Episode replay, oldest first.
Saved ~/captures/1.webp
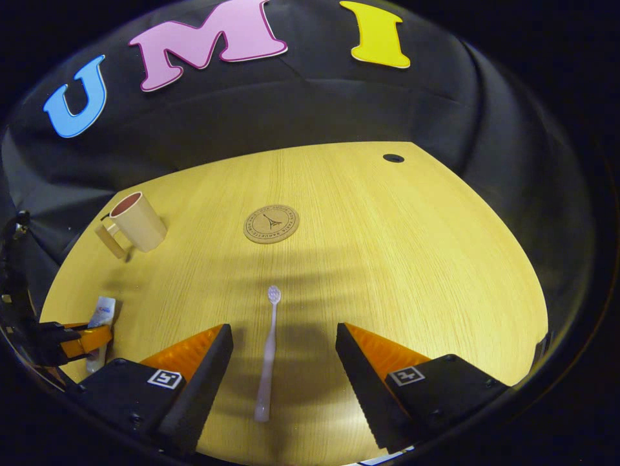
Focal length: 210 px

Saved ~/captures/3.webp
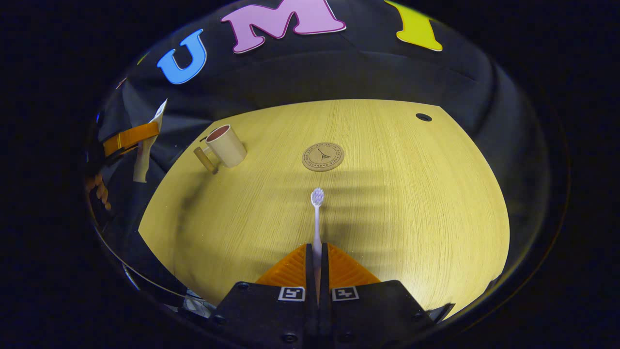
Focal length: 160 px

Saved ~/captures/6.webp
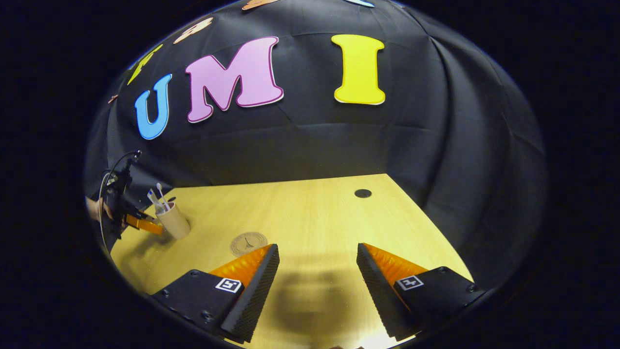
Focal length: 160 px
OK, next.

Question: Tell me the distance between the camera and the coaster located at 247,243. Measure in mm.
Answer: 296 mm

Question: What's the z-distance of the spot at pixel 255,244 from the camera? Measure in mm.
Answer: 293 mm

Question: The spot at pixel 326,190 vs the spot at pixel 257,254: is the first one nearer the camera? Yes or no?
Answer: no

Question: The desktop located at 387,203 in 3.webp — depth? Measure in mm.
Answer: 236 mm

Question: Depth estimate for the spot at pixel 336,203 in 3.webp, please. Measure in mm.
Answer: 261 mm

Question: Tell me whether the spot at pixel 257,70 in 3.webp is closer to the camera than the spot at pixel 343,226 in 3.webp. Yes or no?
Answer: no

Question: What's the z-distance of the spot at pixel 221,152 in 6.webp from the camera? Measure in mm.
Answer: 523 mm

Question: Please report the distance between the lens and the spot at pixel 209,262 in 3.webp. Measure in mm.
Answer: 222 mm

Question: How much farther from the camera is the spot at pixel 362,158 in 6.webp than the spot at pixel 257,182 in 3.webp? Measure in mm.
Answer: 195 mm

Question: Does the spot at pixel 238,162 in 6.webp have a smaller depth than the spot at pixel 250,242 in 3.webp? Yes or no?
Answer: no

